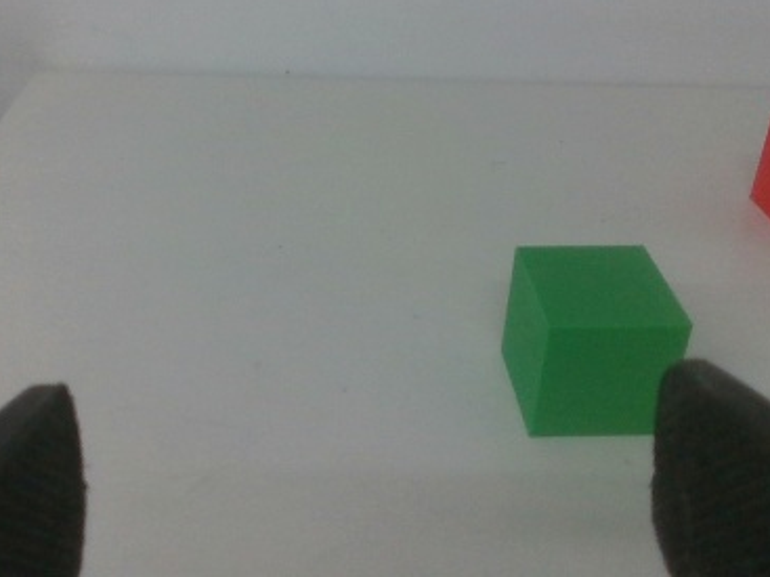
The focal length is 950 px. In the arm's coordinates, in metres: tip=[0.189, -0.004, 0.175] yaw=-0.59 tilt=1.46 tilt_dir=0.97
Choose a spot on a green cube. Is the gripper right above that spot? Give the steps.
Green cube: at (594, 336)
Going straight down, the gripper lands: below the picture
Gap right in the picture ≈ 0.086 m
Gap up in the picture ≈ 0.179 m
Picture right, in the arm's axes = (cos(yaw), sin(yaw)) = (cos(-0.59), sin(-0.59)) = (0.831, -0.556)
Picture up, in the arm's axes = (-sin(yaw), cos(yaw)) = (0.556, 0.831)
Move = gap right * picture right + gap up * picture up = 0.086 * (0.831, -0.556) + 0.179 * (0.556, 0.831) = (0.171, 0.101) m
Goal = tip + move = (0.189, -0.004) + (0.171, 0.101) = (0.360, 0.097) m
Length of the move = sqrt(0.171^2 + 0.101^2) = 0.199 m
Lined up (within 0.02 m)? 0.199 >= 0.02, so no
